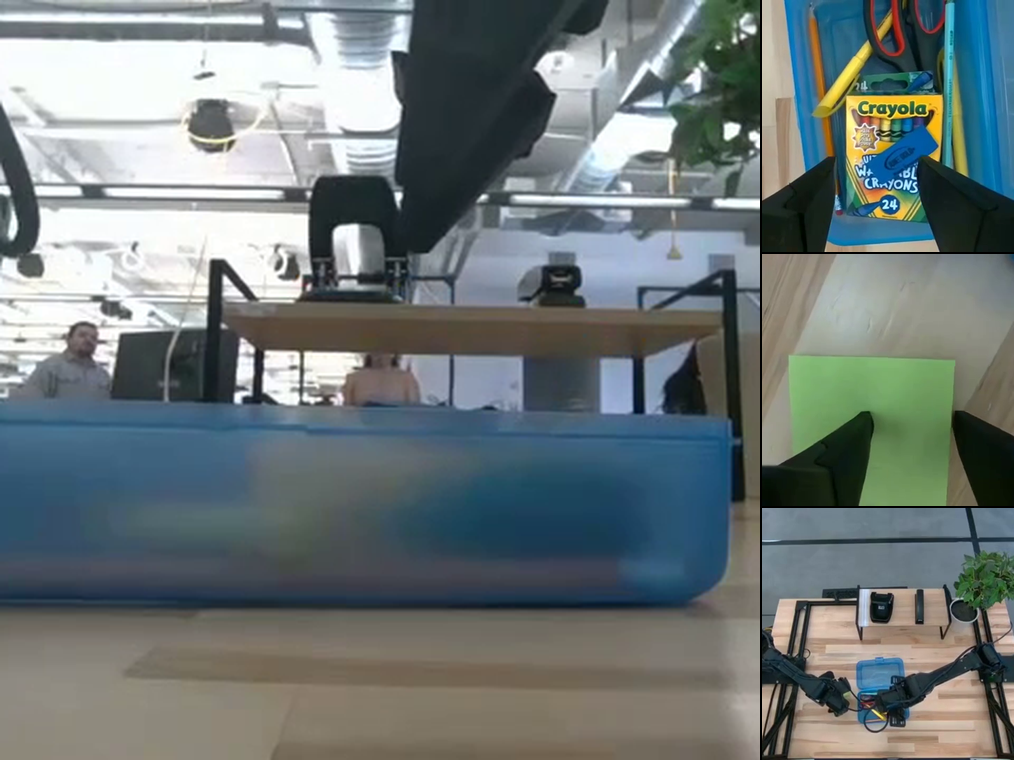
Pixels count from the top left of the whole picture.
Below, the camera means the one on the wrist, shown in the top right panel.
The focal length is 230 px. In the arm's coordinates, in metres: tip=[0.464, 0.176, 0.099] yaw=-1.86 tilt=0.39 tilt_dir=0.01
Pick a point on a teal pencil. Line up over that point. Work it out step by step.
Teal pencil: at (949, 70)
Where the gripper would land: (880, 152)
Offset right in the image: about 0.056 m
Offset up in the image: about 0.065 m
Image right, in the arm's axes = (cos(yaw), sin(yaw)) = (cos(-1.86), sin(-1.86)) = (-0.285, -0.958)
Image up, in the arm's axes = (-sin(yaw), cos(yaw)) = (0.958, -0.285)
Move = offset right * image right + offset up * image up = 0.056 * (-0.285, -0.958) + 0.065 * (0.958, -0.285) = (0.046, -0.072) m
Target = tip + move = (0.464, 0.176) + (0.046, -0.072) = (0.510, 0.104) m
Distance to move = sqrt(0.046^2 + (-0.072)^2) = 0.085 m
Lined up before moving (within 0.02 m)? 0.085 >= 0.02, so no
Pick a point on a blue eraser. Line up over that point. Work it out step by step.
Blue eraser: at (905, 155)
Where the gripper would land: (880, 152)
Offset right in the image: about 0.018 m
Offset up in the image: about -0.002 m
Image right, in the arm's axes = (cos(yaw), sin(yaw)) = (cos(-1.86), sin(-1.86)) = (-0.285, -0.958)
Image up, in the arm's axes = (-sin(yaw), cos(yaw)) = (0.958, -0.285)
Move = offset right * image right + offset up * image up = 0.018 * (-0.285, -0.958) + (-0.002) * (0.958, -0.285) = (-0.007, -0.017) m
Target = tip + move = (0.464, 0.176) + (-0.007, -0.017) = (0.457, 0.159) m
Distance to move = sqrt((-0.007)^2 + (-0.017)^2) = 0.018 m
Lined up before moving (within 0.02 m)? 0.018 < 0.02, so yes
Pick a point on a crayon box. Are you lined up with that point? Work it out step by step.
Crayon box: at (892, 111)
Where the gripper would land: (880, 152)
Offset right in the image: about 0.009 m
Offset up in the image: about 0.031 m
Image right, in the arm's axes = (cos(yaw), sin(yaw)) = (cos(-1.86), sin(-1.86)) = (-0.285, -0.958)
Image up, in the arm's axes = (-sin(yaw), cos(yaw)) = (0.958, -0.285)
Move = offset right * image right + offset up * image up = 0.009 * (-0.285, -0.958) + 0.031 * (0.958, -0.285) = (0.027, -0.017) m
Target = tip + move = (0.464, 0.176) + (0.027, -0.017) = (0.491, 0.159) m
Distance to move = sqrt(0.027^2 + (-0.017)^2) = 0.032 m
Lined up (within 0.02 m)? 0.032 >= 0.02, so no
